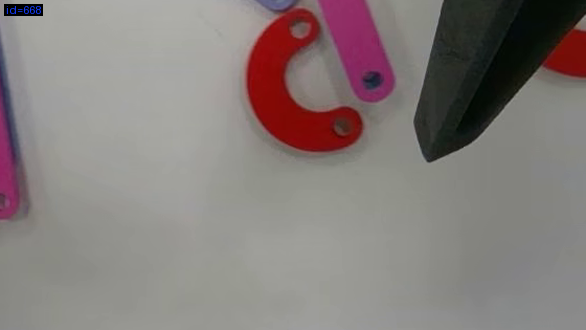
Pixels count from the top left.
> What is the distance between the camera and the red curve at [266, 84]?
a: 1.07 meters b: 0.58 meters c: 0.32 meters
c
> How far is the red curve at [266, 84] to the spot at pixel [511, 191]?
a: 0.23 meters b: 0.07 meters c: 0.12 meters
c
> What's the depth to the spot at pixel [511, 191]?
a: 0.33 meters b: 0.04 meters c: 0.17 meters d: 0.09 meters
a
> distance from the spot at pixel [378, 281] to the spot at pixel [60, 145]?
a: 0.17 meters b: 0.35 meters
a
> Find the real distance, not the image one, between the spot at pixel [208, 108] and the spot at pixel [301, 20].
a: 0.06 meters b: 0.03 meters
a
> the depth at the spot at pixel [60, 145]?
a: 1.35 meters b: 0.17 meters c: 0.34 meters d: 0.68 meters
c
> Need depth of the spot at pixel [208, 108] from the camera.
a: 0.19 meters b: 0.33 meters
b
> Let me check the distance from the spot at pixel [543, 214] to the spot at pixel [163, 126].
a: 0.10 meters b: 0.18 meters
b
